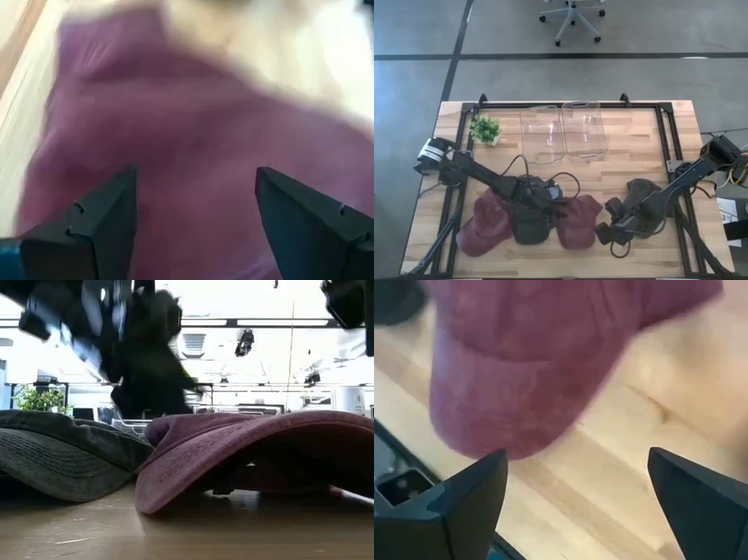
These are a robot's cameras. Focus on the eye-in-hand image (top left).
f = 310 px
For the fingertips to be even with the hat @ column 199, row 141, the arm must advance 70 mm.
